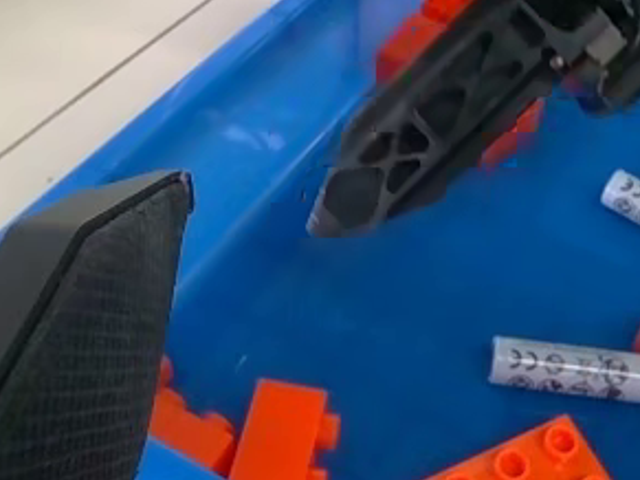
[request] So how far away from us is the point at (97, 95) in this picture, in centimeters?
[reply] 31.6
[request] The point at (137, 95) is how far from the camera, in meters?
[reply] 0.316
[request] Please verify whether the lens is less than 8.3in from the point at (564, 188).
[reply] No.
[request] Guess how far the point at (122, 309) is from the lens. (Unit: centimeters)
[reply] 8.3
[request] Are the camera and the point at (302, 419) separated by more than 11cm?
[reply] Yes.
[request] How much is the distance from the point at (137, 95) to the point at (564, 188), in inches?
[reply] 6.1
